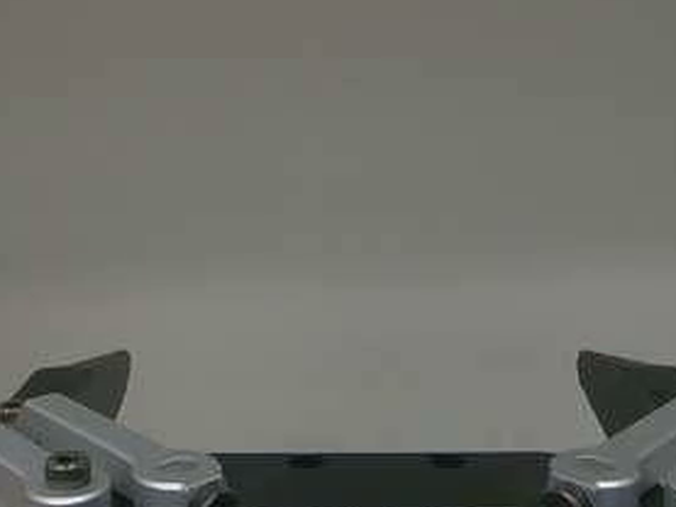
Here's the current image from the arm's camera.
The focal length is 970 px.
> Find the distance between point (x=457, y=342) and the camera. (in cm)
60.8 cm
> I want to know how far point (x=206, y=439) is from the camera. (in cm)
59.2 cm
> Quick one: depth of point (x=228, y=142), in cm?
54.8 cm
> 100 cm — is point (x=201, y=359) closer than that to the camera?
Yes
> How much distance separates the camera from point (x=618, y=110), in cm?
59.0 cm
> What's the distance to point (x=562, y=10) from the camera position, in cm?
56.7 cm
